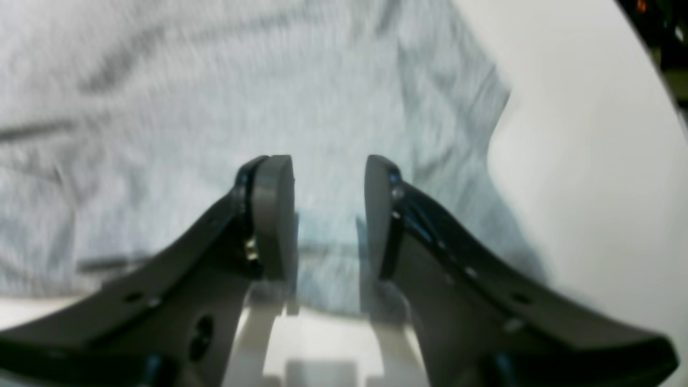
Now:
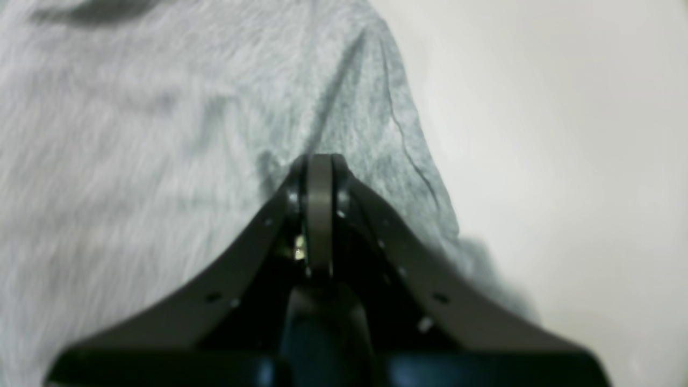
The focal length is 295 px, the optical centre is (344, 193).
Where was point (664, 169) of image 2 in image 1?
[447, 123]
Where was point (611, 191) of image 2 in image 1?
[421, 139]
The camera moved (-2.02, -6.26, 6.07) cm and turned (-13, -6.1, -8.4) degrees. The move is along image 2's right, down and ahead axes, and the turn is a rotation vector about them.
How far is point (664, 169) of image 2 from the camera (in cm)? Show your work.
In image 1: (447, 123)
Lens distortion: small
With the camera's turn undone = (447, 123) rotated by (13, 6.1, 8.4) degrees = (510, 63)
Disparity in x = 510 - 664 = -154 px
Pixels from centre = 510 - 344 = 166 px
Depth = (focal length × move right - pixels from centre × move ahead) / disparity = (295 × (-2.02) - 166 × 6.07) / (-154) = (-595.9 - 1007.62) / (-154) = -1603.52 / (-154) = 10.4 cm
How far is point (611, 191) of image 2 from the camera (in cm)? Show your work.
In image 1: (421, 139)
Lens distortion: small
With the camera's turn undone = (421, 139) rotated by (13, 6.1, 8.4) degrees = (475, 78)
Disparity in x = 475 - 611 = -136 px
Pixels from centre = 475 - 344 = 131 px
Depth = (focal length × move right - pixels from centre × move ahead) / disparity = (295 × (-2.02) - 131 × 6.07) / (-136) = (-595.9 - 795.17) / (-136) = -1391.07 / (-136) = 10.2 cm
